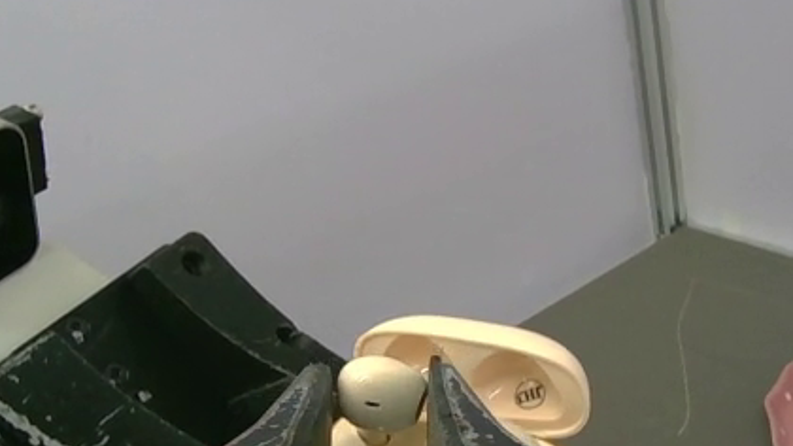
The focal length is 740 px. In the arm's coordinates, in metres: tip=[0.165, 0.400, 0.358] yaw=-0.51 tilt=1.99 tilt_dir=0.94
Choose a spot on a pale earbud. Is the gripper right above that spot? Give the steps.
Pale earbud: pixel (382, 392)
Spot straight below the gripper: (381, 380)
Gap right in the image ≈ 0.000 m
Gap up in the image ≈ -0.007 m
Image right, in the arm's axes = (cos(yaw), sin(yaw)) = (cos(-0.51), sin(-0.51)) = (0.873, -0.488)
Image up, in the arm's axes = (-sin(yaw), cos(yaw)) = (0.488, 0.873)
Move = gap right · image right + gap up · image up = 0.000 · (0.873, -0.488) + (-0.007) · (0.488, 0.873) = (-0.003, -0.006) m
Target = tip + move = (0.165, 0.400) + (-0.003, -0.006) = (0.162, 0.394) m
Distance to move = √((-0.003)² + (-0.006)²) = 0.007 m
Lined up (within 0.02 m)? 0.007 < 0.02, so yes
